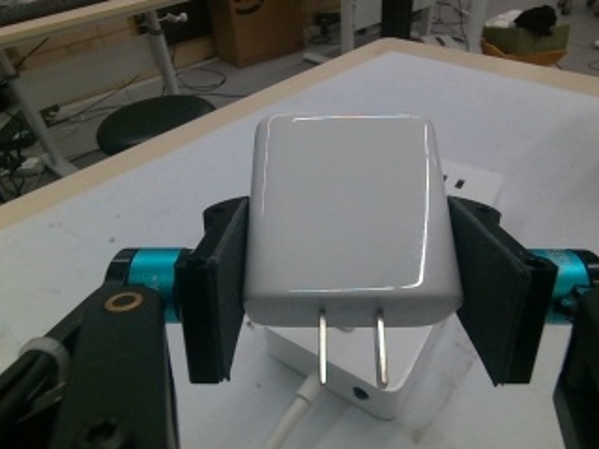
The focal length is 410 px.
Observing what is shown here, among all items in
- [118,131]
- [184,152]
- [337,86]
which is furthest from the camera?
[118,131]

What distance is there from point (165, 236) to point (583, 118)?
17.99 inches

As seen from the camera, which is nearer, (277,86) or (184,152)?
(184,152)

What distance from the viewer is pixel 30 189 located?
1.60 metres

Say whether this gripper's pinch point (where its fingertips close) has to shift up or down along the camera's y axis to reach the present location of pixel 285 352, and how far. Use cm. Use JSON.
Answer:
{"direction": "down", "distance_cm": 6.5}

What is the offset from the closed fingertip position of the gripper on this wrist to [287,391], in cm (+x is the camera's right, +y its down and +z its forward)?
(-2.0, 8.7, 11.6)

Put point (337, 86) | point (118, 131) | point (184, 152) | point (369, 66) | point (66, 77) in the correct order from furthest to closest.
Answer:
point (66, 77), point (118, 131), point (369, 66), point (337, 86), point (184, 152)

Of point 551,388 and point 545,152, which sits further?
point 545,152

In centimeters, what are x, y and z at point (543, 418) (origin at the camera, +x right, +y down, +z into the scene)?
(12.7, 10.1, 20.6)

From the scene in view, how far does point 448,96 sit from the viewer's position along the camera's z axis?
50.6 cm

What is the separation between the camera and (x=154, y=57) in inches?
70.75

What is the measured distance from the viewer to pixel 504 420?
207 millimetres

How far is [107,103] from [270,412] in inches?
92.22

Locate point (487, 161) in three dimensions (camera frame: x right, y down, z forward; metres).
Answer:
(0.183, -0.061, 0.389)

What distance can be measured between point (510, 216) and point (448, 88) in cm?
26.0

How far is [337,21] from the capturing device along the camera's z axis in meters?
2.99

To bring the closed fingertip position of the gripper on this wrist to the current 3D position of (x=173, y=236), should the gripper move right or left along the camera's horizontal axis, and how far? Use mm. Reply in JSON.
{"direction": "left", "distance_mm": 117}

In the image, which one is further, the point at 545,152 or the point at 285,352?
the point at 545,152

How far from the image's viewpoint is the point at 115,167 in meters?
0.44

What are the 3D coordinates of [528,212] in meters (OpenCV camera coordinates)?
(0.189, -0.010, 0.328)

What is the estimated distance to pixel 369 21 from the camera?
2236mm

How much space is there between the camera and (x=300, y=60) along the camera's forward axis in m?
2.60

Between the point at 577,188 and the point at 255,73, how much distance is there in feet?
7.72

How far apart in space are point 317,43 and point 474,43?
111.4cm

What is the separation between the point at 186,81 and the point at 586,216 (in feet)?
8.09

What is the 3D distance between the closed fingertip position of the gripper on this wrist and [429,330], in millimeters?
130

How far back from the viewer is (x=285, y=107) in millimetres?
515
